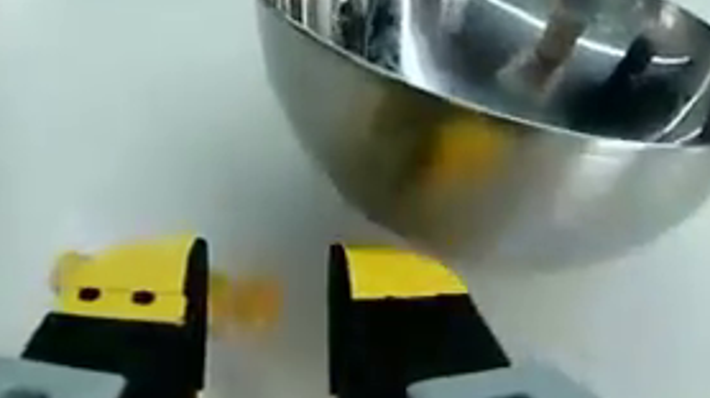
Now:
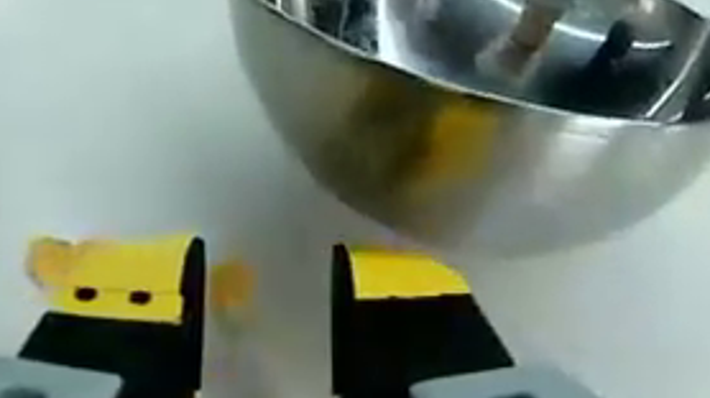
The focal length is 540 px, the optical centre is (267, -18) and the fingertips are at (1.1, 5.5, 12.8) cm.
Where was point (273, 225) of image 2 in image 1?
[296, 238]
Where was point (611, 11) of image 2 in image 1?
[632, 26]
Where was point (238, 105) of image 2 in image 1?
[266, 121]
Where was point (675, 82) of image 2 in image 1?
[694, 98]
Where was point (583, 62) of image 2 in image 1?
[603, 77]
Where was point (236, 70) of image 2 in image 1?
[263, 86]
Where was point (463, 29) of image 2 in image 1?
[485, 43]
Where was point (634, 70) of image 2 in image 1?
[653, 84]
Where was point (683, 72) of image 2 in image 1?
[702, 88]
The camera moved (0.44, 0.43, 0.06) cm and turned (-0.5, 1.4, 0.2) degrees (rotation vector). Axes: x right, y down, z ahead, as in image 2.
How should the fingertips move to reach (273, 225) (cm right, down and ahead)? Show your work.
In image 1: (296, 238)
Lens distortion: too large to triangulate
Depth by eye ≈ 18.1 cm
Right of the camera ≈ 0.2 cm
Down from the camera ≈ 8.8 cm
Offset = (right, down, depth) - fingertips = (0.2, 8.8, 18.1) - (1.1, 5.5, 12.8) = (-0.9, 3.3, 5.3) cm
Between the fingers? no
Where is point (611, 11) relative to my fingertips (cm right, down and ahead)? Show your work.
In image 1: (632, 26)
Lens distortion: too large to triangulate
Depth by eye ≈ 19.9 cm
Right of the camera ≈ 14.9 cm
Down from the camera ≈ 1.2 cm
Offset = (right, down, depth) - fingertips = (14.9, 1.2, 19.9) - (1.1, 5.5, 12.8) = (13.8, -4.3, 7.1) cm
Between the fingers? no
